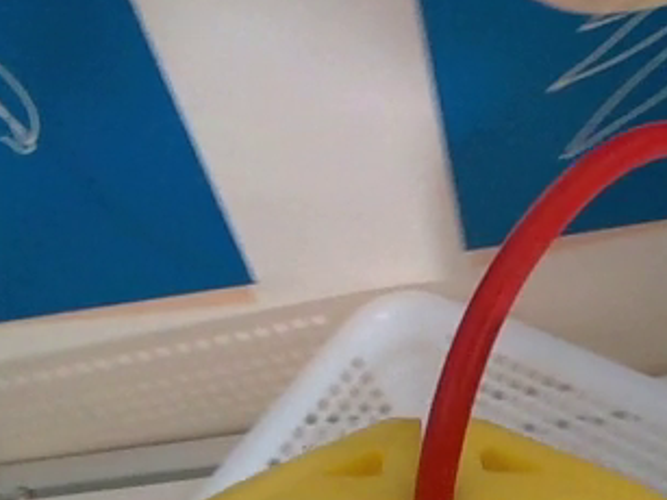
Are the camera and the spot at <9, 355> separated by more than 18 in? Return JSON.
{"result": true}
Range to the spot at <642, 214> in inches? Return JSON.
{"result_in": 18}
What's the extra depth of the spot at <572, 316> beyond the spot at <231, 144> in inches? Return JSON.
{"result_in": 4}
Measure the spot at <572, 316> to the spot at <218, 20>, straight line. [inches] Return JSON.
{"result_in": 11}
